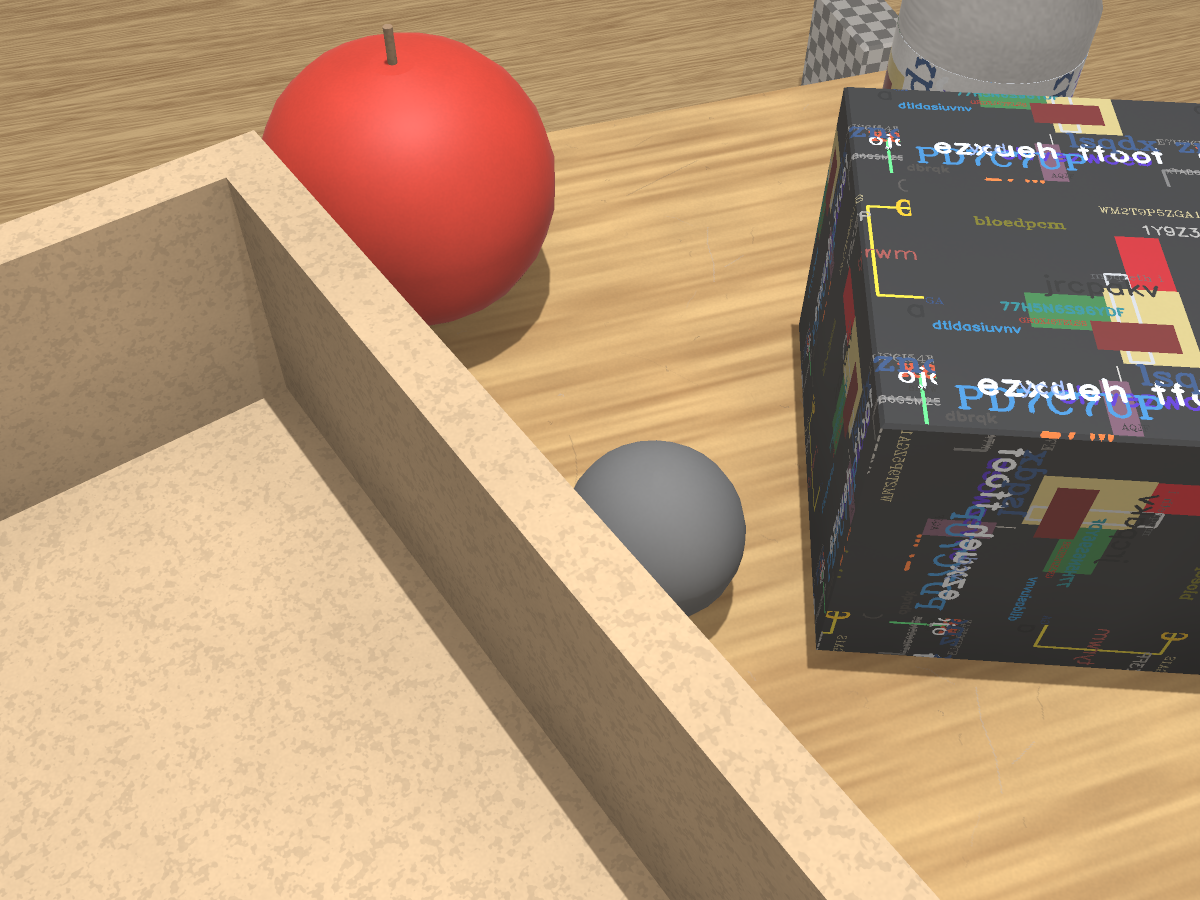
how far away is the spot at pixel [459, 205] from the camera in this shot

0.301 m.

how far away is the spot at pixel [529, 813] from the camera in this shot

0.253 m.

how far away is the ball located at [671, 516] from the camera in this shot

0.258 m.

